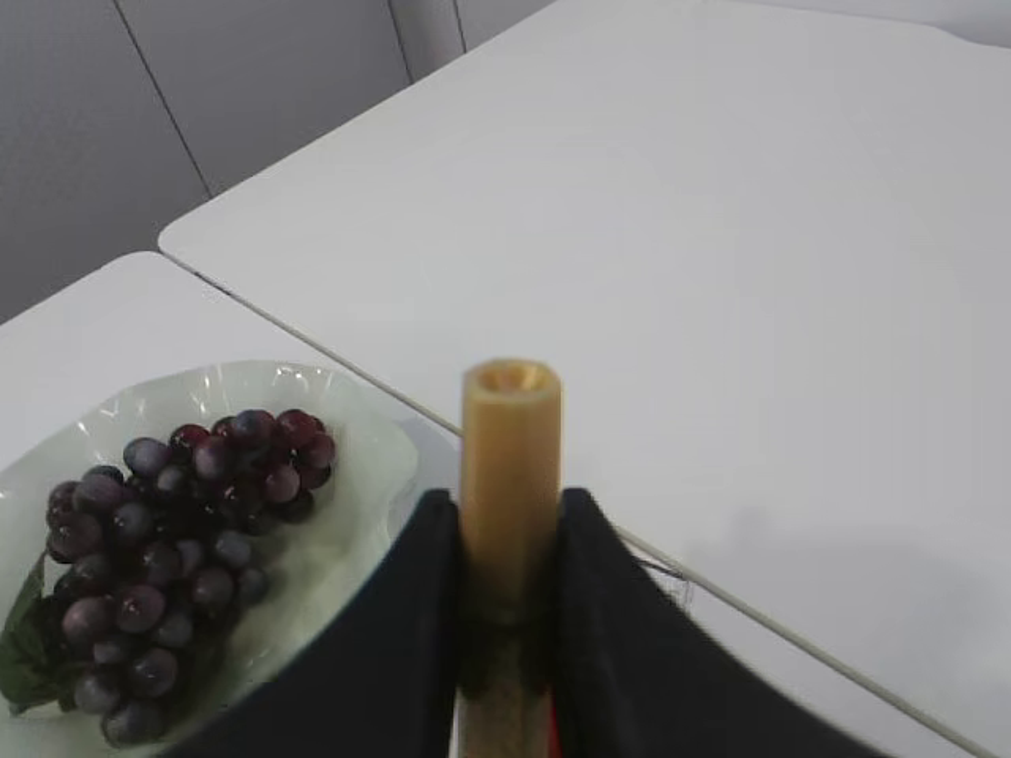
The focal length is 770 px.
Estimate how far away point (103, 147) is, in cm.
98.9
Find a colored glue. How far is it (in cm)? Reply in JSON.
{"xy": [511, 452], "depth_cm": 9.7}
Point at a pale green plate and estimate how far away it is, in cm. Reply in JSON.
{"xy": [354, 458], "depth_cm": 38.9}
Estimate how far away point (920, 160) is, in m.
0.56
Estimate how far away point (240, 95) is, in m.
1.12
